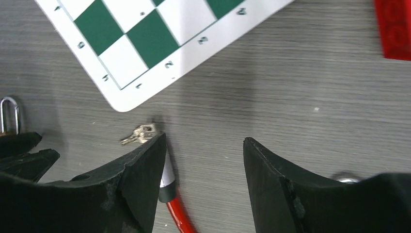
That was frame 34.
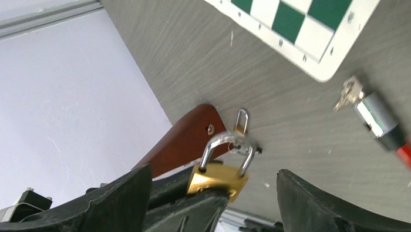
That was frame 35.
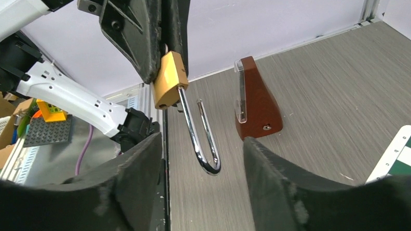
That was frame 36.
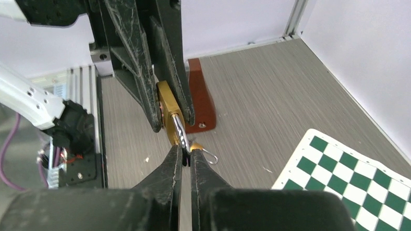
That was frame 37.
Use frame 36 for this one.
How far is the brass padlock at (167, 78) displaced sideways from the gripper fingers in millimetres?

left 19 millimetres

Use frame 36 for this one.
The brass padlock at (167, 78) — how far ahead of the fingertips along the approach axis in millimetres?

21 millimetres

